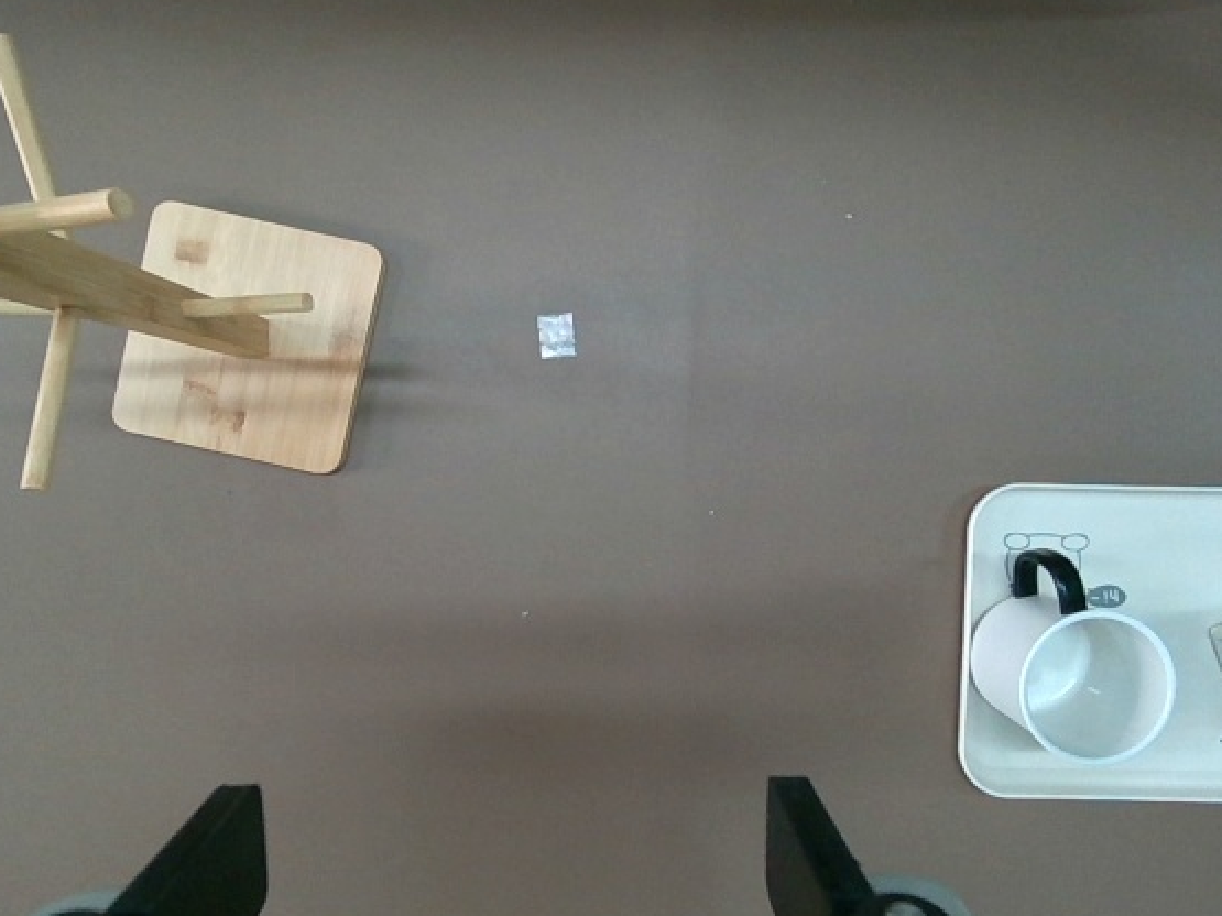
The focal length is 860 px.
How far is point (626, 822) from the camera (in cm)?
59.6
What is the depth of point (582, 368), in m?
0.585
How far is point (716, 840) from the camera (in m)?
0.596
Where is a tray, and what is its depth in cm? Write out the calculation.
Position in the image: (1176, 558)
Edges: (1114, 798), (1120, 487)
Apparent span = √((1120 − 1114)² + (798 − 487)²) = 311 px
Physical span ≈ 21.7 cm
Distance from the camera = focal length × physical span / apparent span = 860 × 21.7 / 311 = 60.0 cm
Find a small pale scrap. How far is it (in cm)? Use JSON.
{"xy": [555, 326], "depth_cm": 58.4}
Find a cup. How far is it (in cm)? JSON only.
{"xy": [1084, 677], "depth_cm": 56.9}
